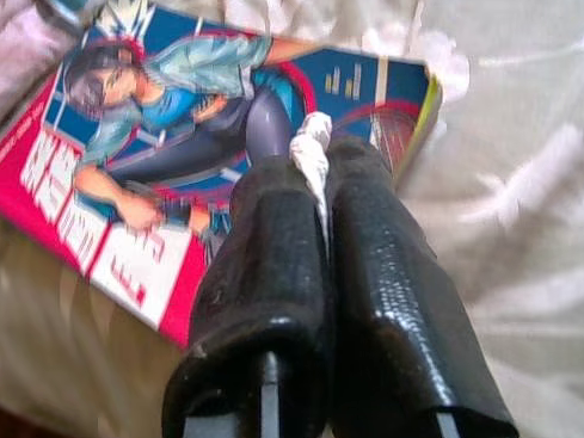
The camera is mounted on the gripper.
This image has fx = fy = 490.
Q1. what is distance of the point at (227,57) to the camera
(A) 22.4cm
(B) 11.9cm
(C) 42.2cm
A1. A

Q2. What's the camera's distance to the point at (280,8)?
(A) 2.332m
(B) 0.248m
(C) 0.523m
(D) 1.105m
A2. B

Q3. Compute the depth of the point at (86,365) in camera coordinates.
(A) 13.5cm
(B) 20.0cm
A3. B

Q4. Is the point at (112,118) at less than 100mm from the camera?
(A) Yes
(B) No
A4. B

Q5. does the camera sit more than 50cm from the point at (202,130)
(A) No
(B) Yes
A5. A

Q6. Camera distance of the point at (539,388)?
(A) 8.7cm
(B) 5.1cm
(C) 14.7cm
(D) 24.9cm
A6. C

